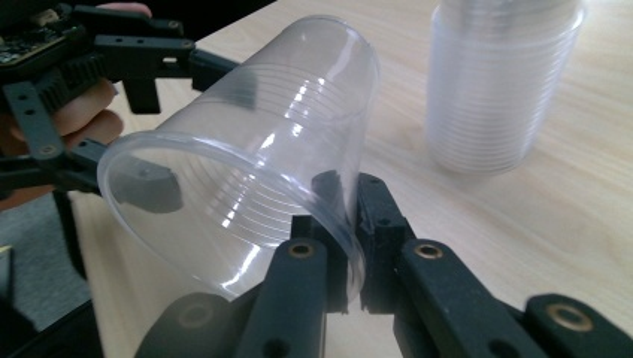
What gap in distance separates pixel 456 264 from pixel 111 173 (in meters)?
0.094

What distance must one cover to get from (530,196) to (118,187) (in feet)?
0.711

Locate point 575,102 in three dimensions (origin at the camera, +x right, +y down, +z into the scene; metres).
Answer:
(0.194, -0.058, 0.239)

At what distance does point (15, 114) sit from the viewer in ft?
0.421

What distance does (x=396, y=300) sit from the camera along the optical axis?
3.17 inches

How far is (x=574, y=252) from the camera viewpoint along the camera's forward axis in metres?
0.171

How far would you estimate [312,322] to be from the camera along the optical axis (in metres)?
0.052

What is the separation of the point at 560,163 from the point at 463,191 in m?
0.065

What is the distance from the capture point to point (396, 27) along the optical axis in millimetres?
367

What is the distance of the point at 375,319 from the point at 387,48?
27.7 centimetres

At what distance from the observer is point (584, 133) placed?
219 millimetres

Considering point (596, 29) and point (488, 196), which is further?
point (596, 29)

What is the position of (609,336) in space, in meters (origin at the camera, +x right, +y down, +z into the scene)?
(0.046, 0.025, 0.051)

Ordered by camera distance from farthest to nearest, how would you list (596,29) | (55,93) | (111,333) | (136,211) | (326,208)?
1. (596,29)
2. (111,333)
3. (55,93)
4. (136,211)
5. (326,208)

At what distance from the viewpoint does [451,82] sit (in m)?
0.185

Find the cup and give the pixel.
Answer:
(247, 157)

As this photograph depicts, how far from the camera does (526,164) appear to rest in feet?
0.699

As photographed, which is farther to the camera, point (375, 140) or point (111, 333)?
point (375, 140)
